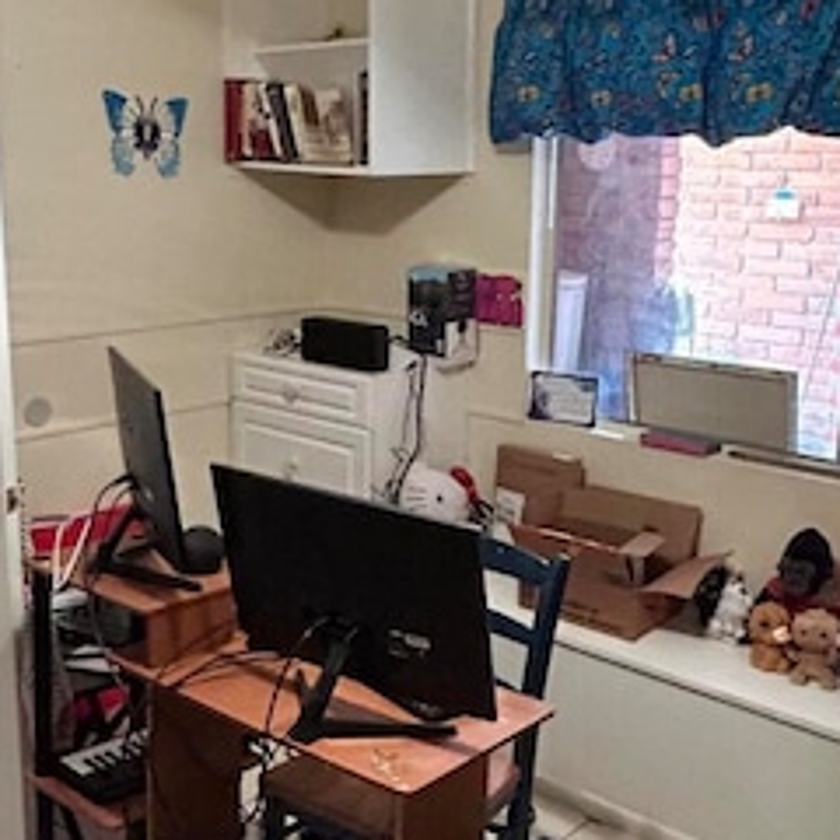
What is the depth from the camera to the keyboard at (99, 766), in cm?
246.1
